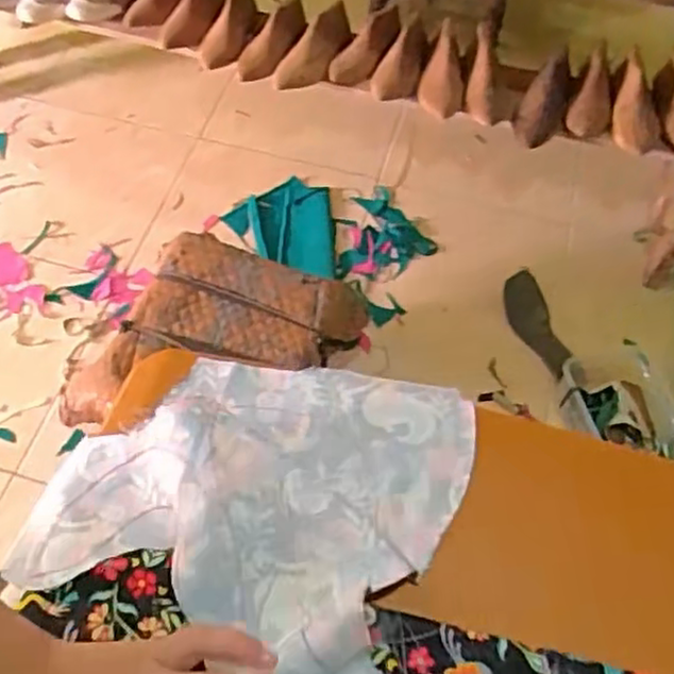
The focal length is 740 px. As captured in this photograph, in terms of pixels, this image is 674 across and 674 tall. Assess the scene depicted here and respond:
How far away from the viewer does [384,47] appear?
1301mm

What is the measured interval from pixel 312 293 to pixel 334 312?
0.041 metres

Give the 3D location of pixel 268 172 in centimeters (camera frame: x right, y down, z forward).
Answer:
(-14.0, -33.6, 149.1)

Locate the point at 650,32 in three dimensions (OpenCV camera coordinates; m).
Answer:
(0.724, -0.705, 1.703)

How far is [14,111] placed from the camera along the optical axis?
1.537 m

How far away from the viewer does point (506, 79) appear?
129.6 cm

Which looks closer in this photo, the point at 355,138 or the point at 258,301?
the point at 258,301

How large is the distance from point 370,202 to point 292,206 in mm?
154

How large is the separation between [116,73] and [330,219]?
0.635 metres

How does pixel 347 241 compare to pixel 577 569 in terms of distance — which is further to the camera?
pixel 347 241

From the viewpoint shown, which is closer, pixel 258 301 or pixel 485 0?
pixel 258 301

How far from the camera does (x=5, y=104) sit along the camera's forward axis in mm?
1550

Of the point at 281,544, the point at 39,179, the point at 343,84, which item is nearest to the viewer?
the point at 281,544

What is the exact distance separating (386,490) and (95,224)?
113.8cm

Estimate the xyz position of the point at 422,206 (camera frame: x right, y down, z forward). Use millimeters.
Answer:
(169, -258, 1457)

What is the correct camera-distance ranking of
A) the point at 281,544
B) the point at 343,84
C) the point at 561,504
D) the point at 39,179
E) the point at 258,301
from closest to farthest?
the point at 281,544 < the point at 561,504 < the point at 258,301 < the point at 343,84 < the point at 39,179

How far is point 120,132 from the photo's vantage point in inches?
59.70

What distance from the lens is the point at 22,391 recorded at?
47.94 inches

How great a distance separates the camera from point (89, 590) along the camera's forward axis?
38.6 centimetres

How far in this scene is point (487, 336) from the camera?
1310 millimetres

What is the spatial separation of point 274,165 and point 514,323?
590 mm

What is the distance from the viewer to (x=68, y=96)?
5.138 ft

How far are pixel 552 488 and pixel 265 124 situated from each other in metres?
1.244
